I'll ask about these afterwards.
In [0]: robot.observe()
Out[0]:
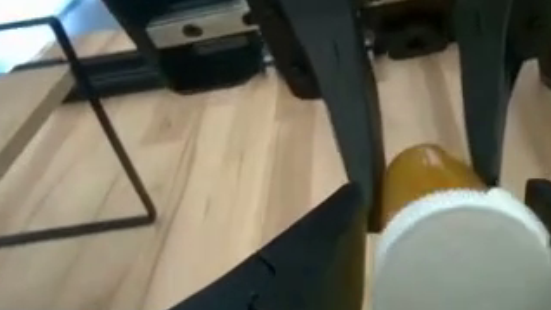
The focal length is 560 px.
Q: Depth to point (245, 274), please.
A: 0.072 m
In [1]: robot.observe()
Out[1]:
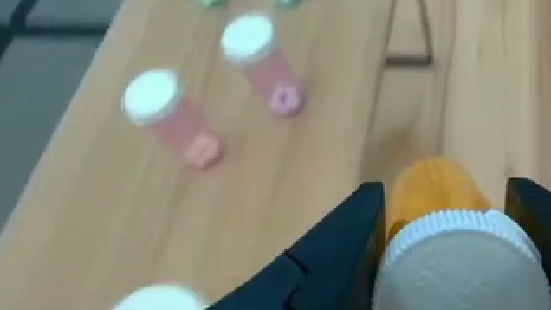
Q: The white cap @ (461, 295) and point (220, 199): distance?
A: 0.242 m
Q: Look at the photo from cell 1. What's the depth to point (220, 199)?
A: 0.312 m
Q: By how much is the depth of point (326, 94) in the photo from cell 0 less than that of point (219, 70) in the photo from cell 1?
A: 0.215 m
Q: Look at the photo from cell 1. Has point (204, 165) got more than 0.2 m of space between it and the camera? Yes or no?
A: yes
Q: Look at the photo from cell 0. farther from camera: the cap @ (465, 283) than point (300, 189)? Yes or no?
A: no
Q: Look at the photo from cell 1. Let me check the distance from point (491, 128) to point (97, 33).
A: 1.785 m
